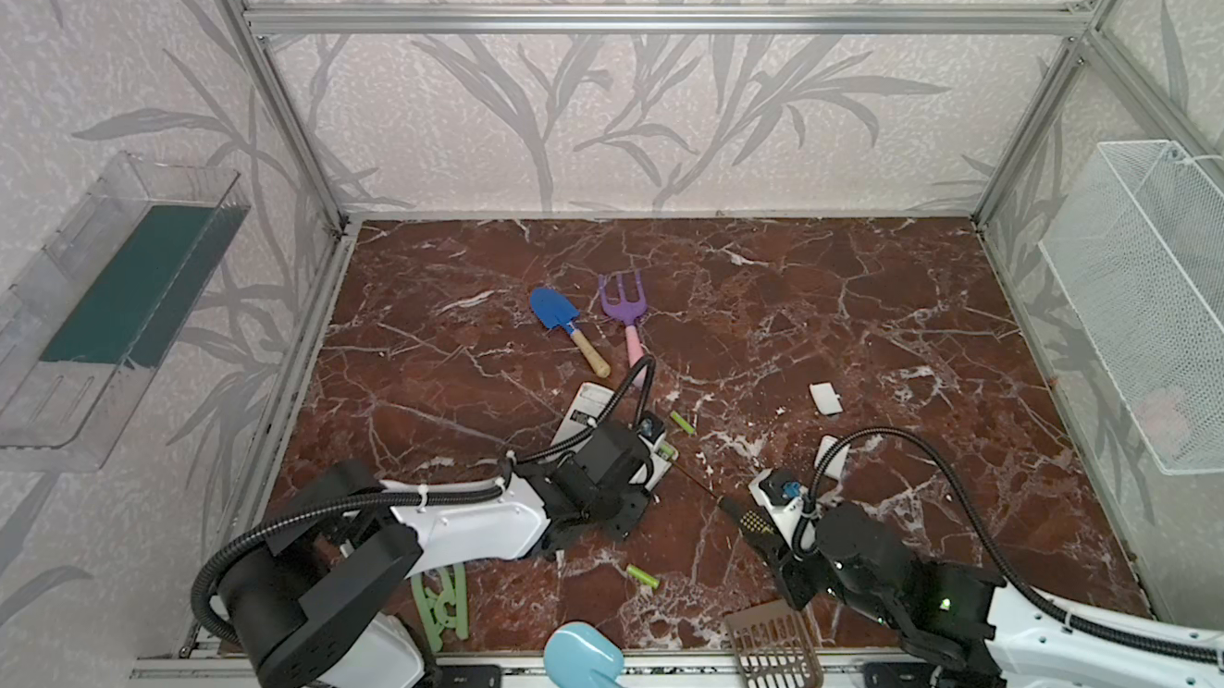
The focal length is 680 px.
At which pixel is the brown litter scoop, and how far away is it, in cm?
(776, 645), 79.4 cm
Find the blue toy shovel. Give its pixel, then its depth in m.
(551, 308), 1.140 m
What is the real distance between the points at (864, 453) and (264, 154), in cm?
101.1
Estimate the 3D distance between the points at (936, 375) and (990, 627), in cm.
50.8
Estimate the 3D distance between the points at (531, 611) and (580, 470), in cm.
24.5
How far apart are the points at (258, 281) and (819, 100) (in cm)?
93.5
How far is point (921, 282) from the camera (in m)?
1.16
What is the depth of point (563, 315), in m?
1.10
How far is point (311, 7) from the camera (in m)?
0.96
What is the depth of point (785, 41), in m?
1.03
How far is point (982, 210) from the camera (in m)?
1.26
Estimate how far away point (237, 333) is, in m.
1.00
